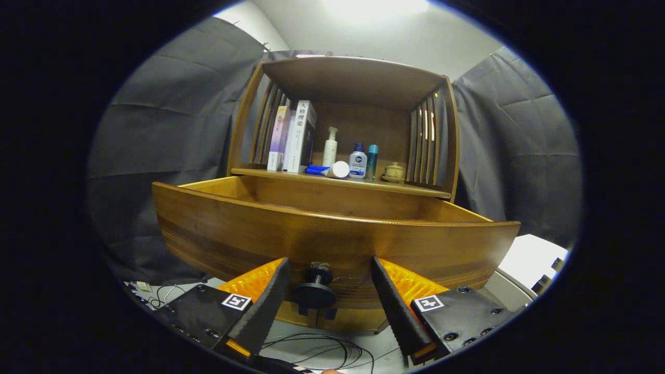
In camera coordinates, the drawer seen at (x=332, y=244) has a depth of 6 in.
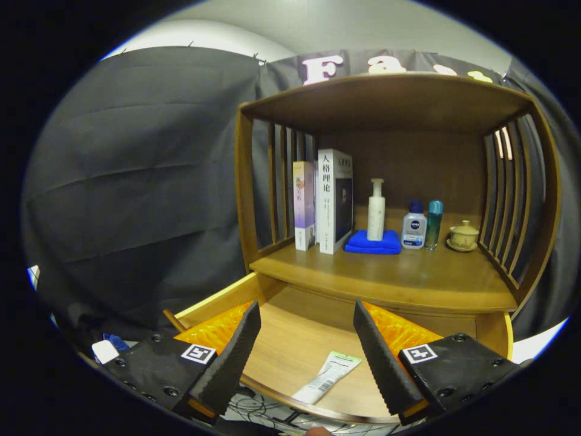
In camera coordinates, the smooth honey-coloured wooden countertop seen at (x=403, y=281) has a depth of 11 in.
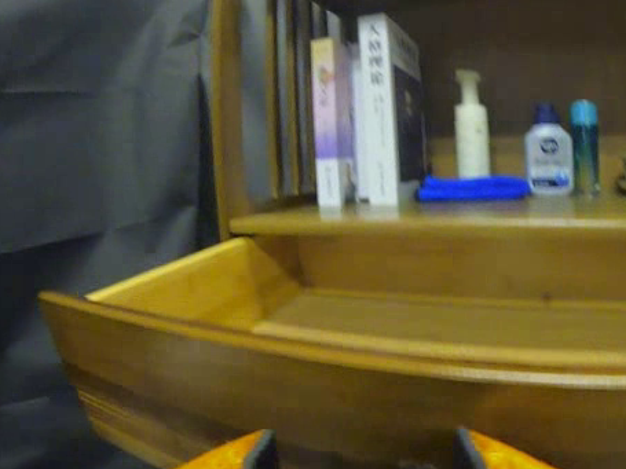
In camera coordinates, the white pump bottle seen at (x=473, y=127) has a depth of 22 in.
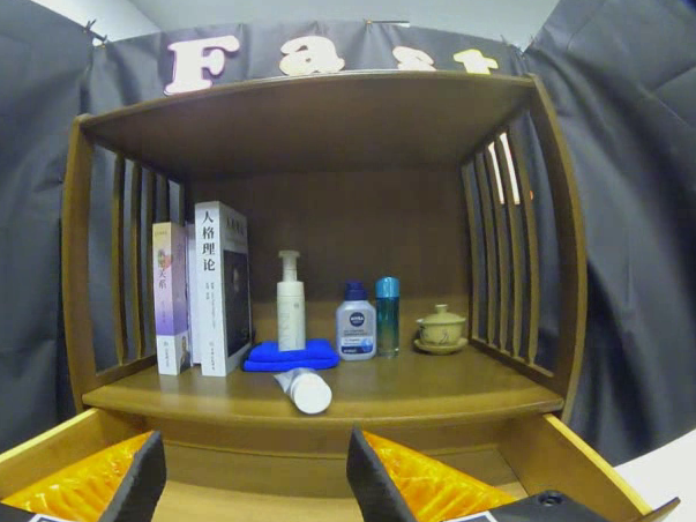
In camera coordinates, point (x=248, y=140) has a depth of 21 in.
